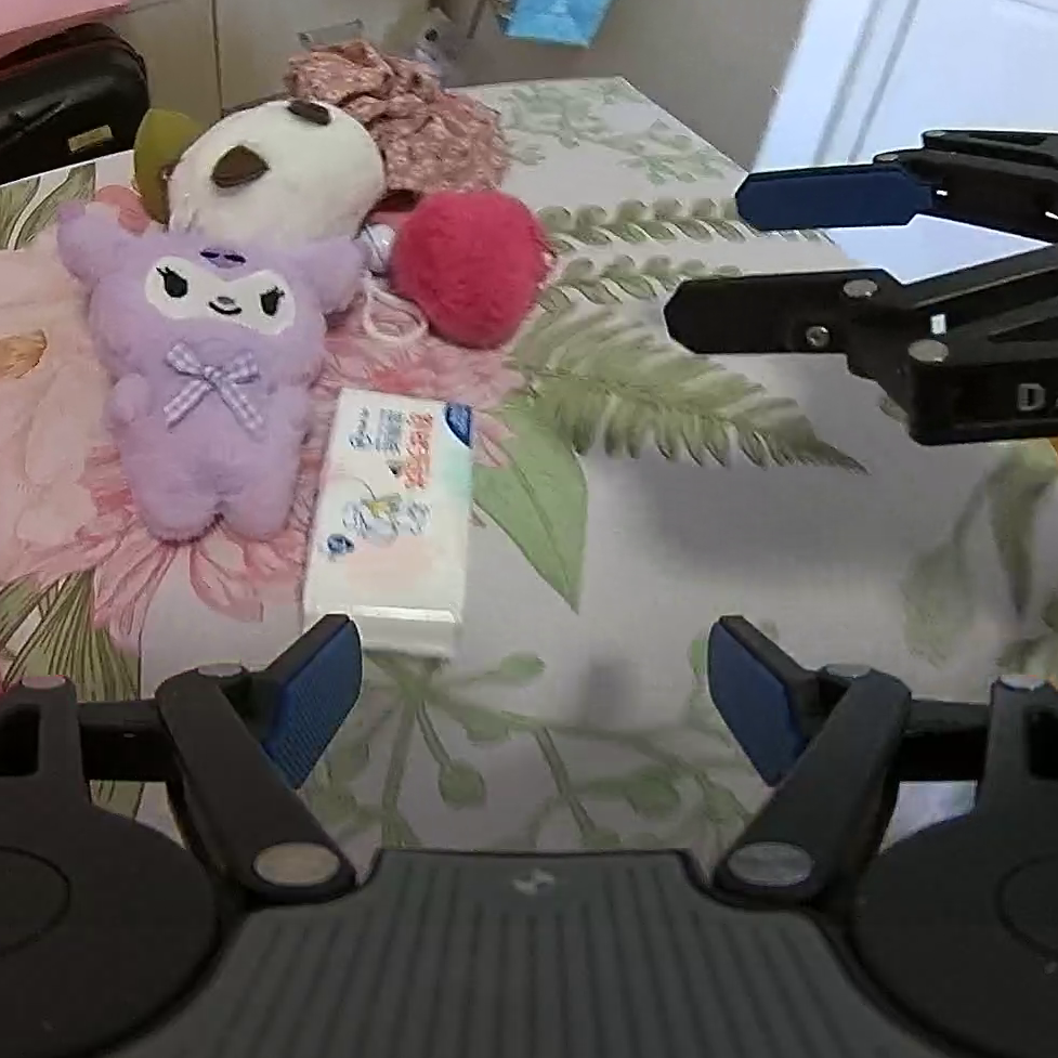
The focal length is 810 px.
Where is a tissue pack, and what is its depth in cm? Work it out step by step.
Pixel: (395, 522)
Endpoints: (314, 512), (468, 533)
Span in the image = sqrt((468 - 314)**2 + (533 - 512)**2) = 155 px
Actual span ~ 4.2 cm
Depth = focal length * actual span / span in the image = 810 * 4.2 / 155 = 21.9 cm
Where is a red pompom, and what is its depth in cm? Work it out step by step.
Pixel: (471, 268)
Endpoints: (396, 227), (537, 298)
Span in the image = sqrt((537 - 396)**2 + (298 - 227)**2) = 158 px
Actual span ~ 5.8 cm
Depth = focal length * actual span / span in the image = 810 * 5.8 / 158 = 29.7 cm
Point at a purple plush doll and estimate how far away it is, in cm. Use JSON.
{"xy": [217, 381], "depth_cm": 21.6}
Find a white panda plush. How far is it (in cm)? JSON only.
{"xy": [276, 170], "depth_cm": 25.8}
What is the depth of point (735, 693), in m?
0.12
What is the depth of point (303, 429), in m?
0.24
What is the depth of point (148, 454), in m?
0.20
